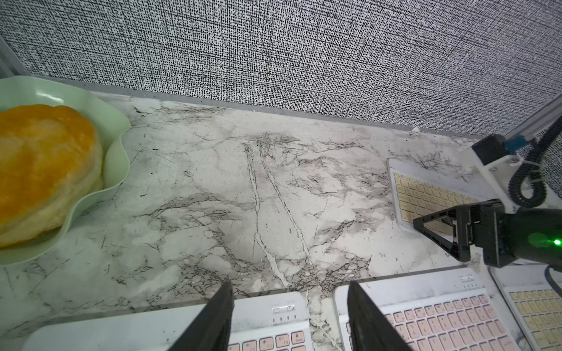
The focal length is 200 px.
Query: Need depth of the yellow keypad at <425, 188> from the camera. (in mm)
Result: 381mm
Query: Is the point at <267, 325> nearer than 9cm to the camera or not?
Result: No
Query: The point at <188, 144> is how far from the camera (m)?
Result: 0.305m
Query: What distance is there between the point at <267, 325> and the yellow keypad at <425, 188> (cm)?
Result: 36.1cm
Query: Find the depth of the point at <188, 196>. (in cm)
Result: 26.0cm
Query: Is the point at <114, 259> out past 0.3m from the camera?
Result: No
